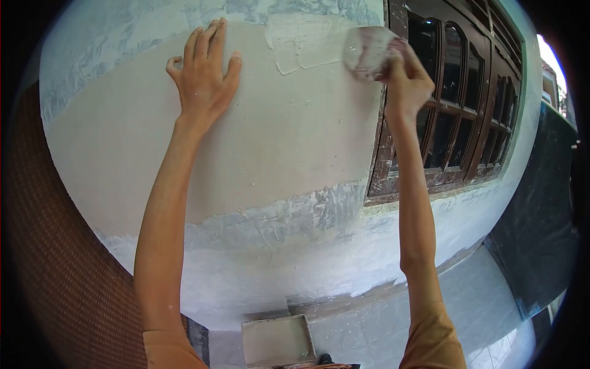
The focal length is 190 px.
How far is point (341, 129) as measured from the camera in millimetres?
329

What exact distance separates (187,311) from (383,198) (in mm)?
1130

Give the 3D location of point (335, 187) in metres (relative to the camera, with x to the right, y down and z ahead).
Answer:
(0.091, -0.003, 0.411)

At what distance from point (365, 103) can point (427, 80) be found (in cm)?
13.3

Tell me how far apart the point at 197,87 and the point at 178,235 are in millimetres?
191

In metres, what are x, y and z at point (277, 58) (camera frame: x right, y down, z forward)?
(-0.027, -0.201, 0.239)

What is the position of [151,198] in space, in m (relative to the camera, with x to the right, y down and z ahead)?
(-0.165, 0.011, 0.173)

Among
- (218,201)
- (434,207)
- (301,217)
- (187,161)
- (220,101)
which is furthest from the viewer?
(434,207)

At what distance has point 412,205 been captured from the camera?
0.808 ft

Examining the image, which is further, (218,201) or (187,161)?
(218,201)

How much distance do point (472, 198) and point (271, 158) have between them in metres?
0.92

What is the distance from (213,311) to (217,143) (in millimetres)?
964

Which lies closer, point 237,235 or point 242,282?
point 237,235

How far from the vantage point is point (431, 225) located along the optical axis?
0.24 meters

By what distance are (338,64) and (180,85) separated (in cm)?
24.7

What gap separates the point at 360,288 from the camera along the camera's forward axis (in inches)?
33.64

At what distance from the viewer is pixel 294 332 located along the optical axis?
29.00 inches

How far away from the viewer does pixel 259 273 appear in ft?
1.93

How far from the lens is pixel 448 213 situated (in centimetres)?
59.2

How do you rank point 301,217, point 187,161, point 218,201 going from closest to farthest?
1. point 187,161
2. point 218,201
3. point 301,217

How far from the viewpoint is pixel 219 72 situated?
0.20 meters

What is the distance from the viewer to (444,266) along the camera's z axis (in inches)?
44.09

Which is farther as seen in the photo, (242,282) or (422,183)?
(242,282)
